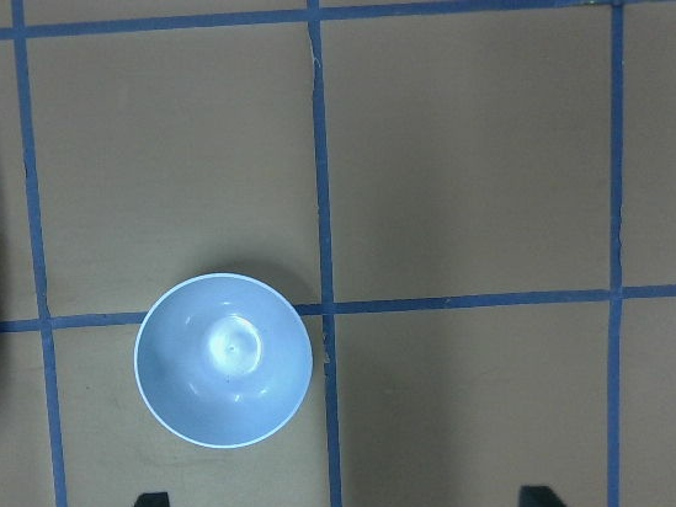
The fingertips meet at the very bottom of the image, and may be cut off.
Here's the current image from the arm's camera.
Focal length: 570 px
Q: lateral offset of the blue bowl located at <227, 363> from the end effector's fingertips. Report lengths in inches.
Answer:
Close to 3 inches left.
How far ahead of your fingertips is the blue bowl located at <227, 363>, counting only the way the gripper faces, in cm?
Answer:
32 centimetres.
